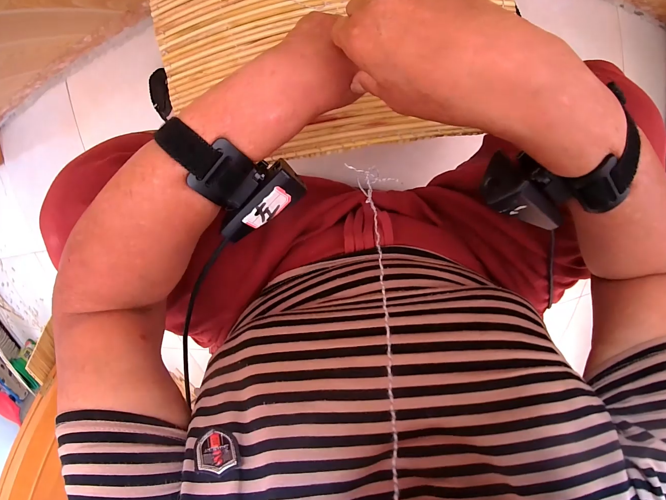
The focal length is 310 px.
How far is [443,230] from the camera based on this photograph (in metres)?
0.332

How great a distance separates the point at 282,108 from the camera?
0.558 feet

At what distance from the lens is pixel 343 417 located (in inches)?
6.40

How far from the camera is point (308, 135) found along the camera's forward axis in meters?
0.343

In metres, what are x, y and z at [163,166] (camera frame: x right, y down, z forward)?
(-0.100, -0.047, 0.157)

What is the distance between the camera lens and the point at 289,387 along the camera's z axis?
175 mm

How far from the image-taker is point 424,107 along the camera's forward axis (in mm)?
133

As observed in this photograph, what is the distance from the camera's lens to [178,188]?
0.541 ft

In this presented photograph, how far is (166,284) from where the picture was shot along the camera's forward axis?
20.6 cm

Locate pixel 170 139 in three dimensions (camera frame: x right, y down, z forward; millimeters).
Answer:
(-100, -67, 164)

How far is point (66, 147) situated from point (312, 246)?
0.785 metres

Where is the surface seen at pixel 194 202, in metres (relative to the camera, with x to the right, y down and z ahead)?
(-0.085, -0.028, 0.175)

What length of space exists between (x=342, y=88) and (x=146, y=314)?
0.223 metres

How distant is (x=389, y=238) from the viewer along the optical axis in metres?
0.301
